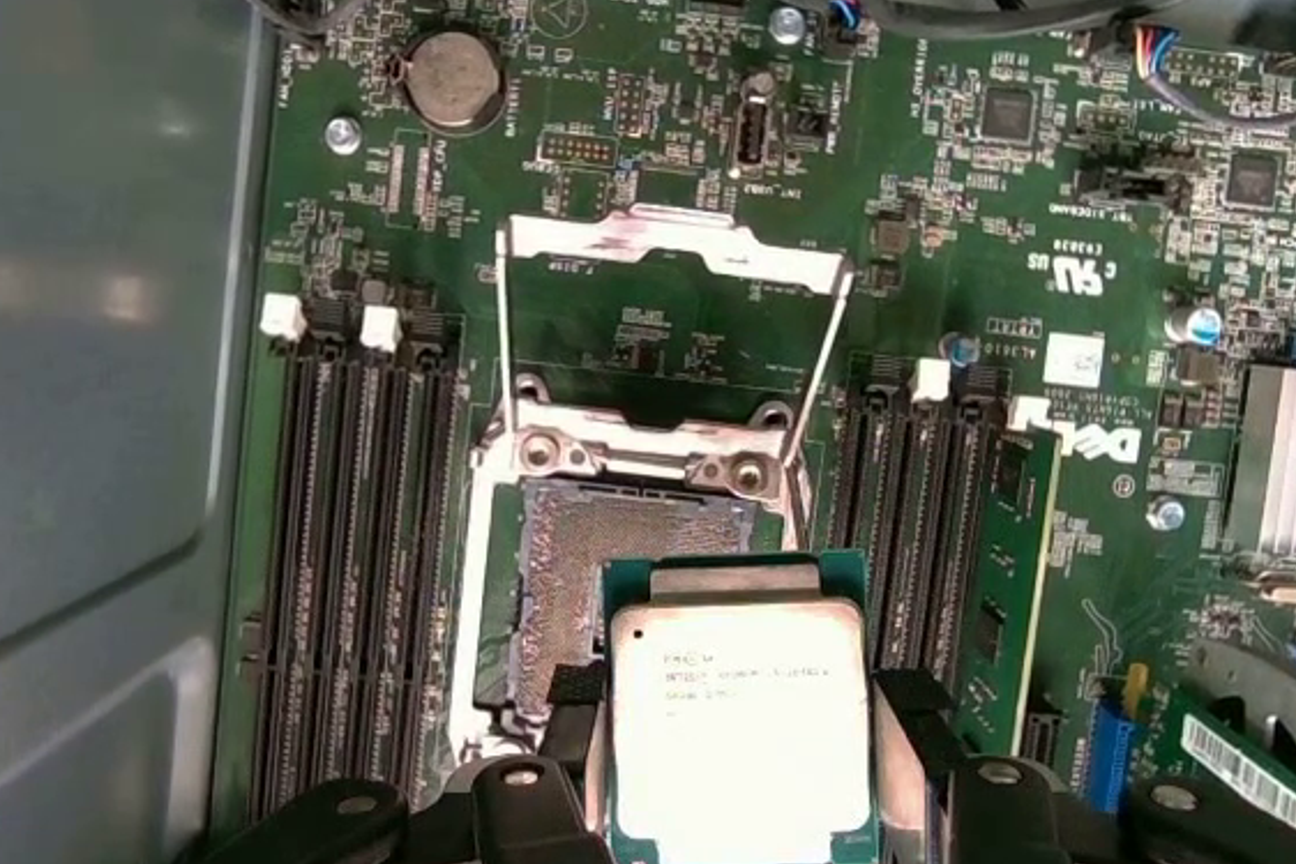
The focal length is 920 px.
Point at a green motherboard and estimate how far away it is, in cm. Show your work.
Pixel: (1045, 233)
Edges: (250, 389), (1248, 389)
Span in pixels = 1248 - 250 = 998 px
Real span ≈ 22.7 cm
Depth = focal length · real span / span in pixels = 920 · 22.7 / 998 = 20.9 cm
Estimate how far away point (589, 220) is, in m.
0.20
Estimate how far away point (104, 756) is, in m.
0.17
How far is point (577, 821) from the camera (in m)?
0.09
